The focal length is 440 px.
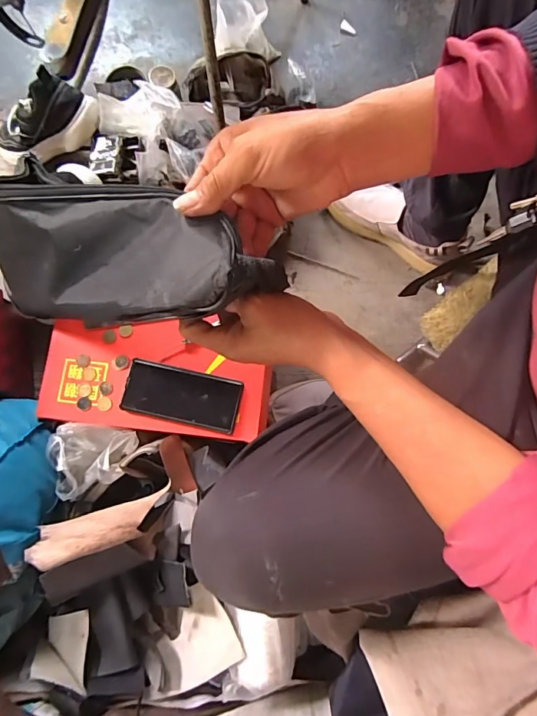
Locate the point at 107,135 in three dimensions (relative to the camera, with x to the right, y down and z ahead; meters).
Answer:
(-0.260, -0.360, 0.709)

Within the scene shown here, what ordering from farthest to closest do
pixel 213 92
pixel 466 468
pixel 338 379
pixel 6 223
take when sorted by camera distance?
pixel 213 92 → pixel 6 223 → pixel 338 379 → pixel 466 468

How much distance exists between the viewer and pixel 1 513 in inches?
19.60

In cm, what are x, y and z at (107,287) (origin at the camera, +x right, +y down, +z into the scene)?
(-13.6, -6.0, 37.1)

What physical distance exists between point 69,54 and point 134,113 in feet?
1.213

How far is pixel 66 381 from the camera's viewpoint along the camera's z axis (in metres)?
0.626

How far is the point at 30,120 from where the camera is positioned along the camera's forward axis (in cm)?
69.1

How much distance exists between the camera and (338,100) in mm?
851

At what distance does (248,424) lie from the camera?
2.002 ft

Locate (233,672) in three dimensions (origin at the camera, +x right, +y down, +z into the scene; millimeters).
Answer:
(-40, 363, 508)

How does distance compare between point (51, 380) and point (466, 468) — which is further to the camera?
point (51, 380)

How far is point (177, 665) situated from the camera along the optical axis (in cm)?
54.2

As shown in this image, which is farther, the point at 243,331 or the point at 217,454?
the point at 217,454

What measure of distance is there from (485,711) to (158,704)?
36.6 cm

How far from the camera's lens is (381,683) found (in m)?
0.368

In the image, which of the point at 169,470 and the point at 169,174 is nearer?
the point at 169,470

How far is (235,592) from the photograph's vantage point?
326 millimetres

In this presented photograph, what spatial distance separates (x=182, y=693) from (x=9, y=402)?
441 millimetres

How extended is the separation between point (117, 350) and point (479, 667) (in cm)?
55.0

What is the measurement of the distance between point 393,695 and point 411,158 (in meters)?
0.418

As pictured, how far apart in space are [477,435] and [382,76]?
796 mm

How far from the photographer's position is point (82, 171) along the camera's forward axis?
67.5 cm

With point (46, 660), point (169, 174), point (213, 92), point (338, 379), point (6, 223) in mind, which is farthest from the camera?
point (169, 174)
